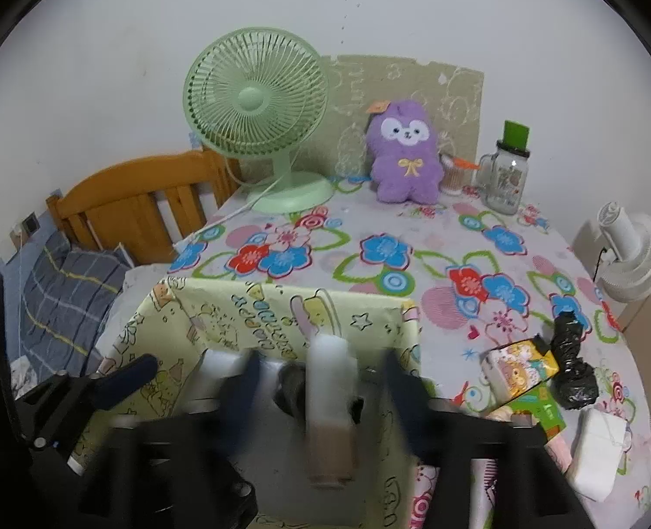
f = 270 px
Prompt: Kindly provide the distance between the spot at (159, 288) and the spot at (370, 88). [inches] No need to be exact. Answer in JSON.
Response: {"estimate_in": 21}

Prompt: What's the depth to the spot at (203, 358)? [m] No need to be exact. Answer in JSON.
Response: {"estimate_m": 0.23}

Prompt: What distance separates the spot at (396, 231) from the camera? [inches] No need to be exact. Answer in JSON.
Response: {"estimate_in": 16}

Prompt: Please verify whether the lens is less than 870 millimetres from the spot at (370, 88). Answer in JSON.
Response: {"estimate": true}

